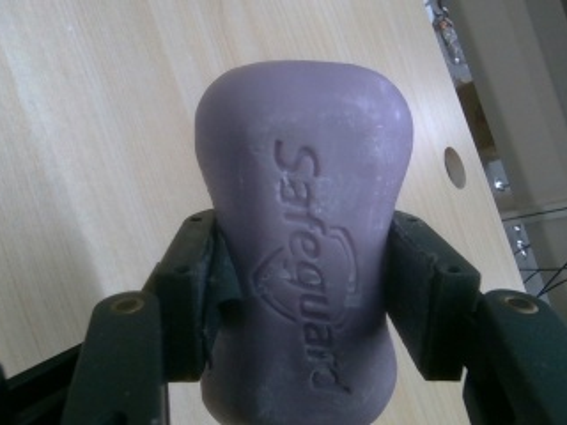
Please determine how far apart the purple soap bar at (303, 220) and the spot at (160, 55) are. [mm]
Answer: Close to 178 mm.
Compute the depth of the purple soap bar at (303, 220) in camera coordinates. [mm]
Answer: Roughly 74 mm from the viewpoint.
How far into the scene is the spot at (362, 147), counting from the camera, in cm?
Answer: Its depth is about 7.1 cm.
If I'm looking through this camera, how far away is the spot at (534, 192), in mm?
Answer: Maybe 1254 mm.
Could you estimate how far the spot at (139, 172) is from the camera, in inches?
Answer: Roughly 7.4 in.
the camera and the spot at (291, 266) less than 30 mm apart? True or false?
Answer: false
